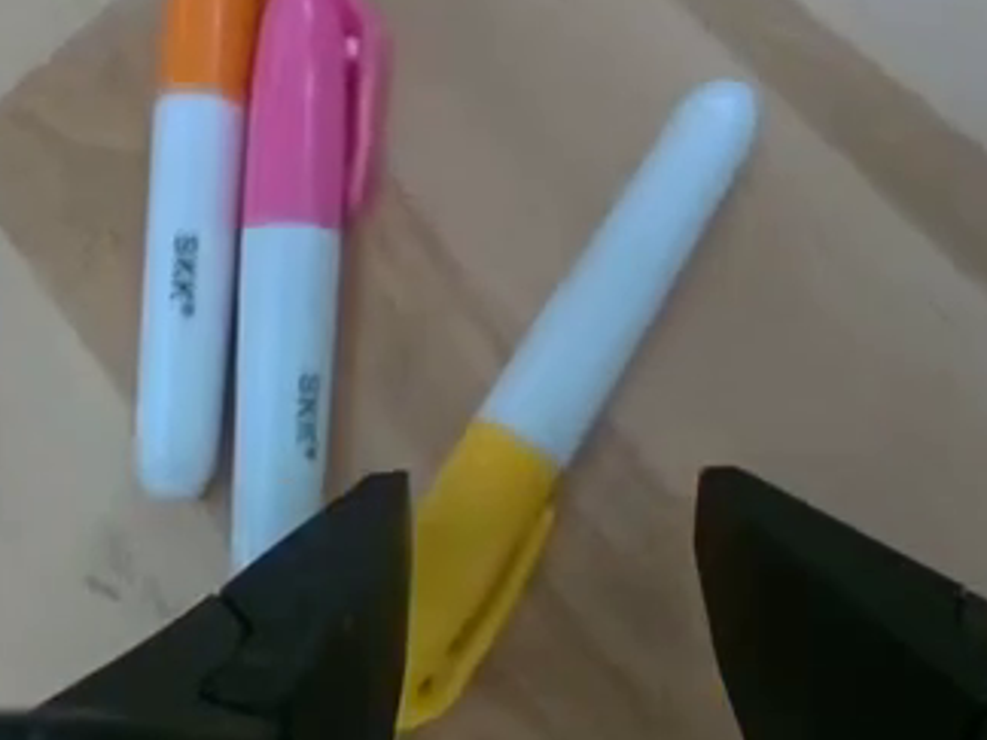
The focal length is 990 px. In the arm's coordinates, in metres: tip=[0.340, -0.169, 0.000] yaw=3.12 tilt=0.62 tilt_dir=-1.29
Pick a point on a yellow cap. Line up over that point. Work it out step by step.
Yellow cap: at (473, 577)
Where the gripper would land: (573, 524)
Offset right in the picture ≈ -0.011 m
Offset up in the picture ≈ -0.006 m
Picture right, in the arm's axes = (cos(yaw), sin(yaw)) = (cos(3.12), sin(3.12)) = (-1.000, 0.022)
Picture up, in the arm's axes = (-sin(yaw), cos(yaw)) = (-0.022, -1.000)
Move = offset right × picture right + offset up × picture up = -0.011 × (-1.000, 0.022) + (-0.006) × (-0.022, -1.000) = (0.011, 0.006) m
Target = tip + move = (0.340, -0.169) + (0.011, 0.006) = (0.351, -0.163) m
Length of the move = √(0.011² + 0.006²) = 0.013 m
Already lined up (within 0.02 m)? 0.013 < 0.02, so yes
